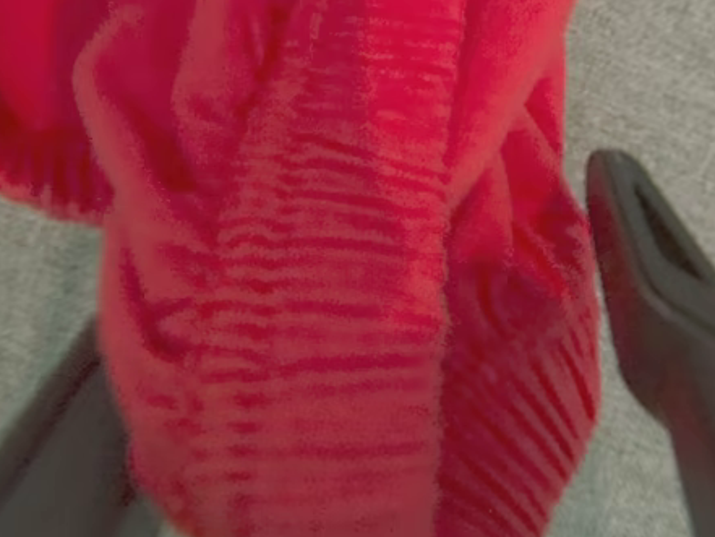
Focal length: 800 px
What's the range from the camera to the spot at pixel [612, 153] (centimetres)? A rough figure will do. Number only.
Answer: 10
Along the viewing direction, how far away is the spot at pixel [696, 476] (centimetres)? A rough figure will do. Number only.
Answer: 7
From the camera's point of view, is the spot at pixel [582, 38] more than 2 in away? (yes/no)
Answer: Yes.
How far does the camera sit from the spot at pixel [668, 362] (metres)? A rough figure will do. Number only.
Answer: 0.08
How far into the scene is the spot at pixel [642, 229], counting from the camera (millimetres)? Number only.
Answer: 87
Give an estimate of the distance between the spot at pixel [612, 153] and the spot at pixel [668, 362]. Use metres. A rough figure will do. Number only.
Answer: 0.03
